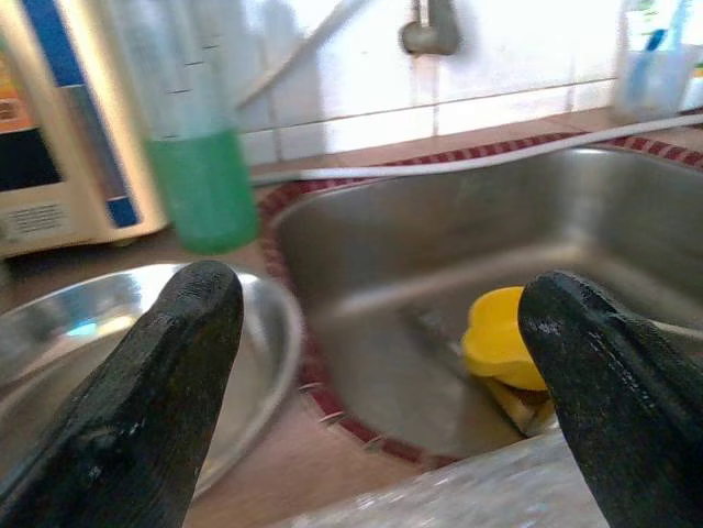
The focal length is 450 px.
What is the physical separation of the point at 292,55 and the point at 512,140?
0.261 meters

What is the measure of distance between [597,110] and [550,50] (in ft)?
0.358

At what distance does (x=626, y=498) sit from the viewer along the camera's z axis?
6.8 cm

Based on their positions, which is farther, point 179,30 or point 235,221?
point 235,221

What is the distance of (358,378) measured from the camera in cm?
40.0

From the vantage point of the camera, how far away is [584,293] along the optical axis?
3.24 inches

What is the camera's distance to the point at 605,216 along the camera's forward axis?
501 mm

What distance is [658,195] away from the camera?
0.451 m

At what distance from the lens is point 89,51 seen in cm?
24.8

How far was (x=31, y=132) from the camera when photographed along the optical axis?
0.257m

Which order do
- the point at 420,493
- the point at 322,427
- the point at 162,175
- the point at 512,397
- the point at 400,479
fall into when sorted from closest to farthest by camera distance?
the point at 420,493 → the point at 400,479 → the point at 322,427 → the point at 162,175 → the point at 512,397

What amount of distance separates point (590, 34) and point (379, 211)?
36.1 centimetres

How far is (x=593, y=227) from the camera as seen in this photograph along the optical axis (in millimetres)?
513

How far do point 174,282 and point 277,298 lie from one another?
0.132 metres

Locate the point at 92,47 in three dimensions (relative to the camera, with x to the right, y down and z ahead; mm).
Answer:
(-150, -126, 248)

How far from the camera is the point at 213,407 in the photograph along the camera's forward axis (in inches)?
3.31

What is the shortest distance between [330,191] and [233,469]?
30.6cm

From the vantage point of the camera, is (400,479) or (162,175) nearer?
(400,479)

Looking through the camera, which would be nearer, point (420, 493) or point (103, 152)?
point (420, 493)

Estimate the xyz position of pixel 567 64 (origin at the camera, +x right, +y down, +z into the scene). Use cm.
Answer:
(26.7, -25.8, 54.8)

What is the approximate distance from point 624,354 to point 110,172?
0.988ft

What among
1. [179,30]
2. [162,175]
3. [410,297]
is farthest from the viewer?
[410,297]

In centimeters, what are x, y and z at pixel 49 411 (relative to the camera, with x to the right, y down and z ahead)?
(-13.8, 6.4, 19.7)
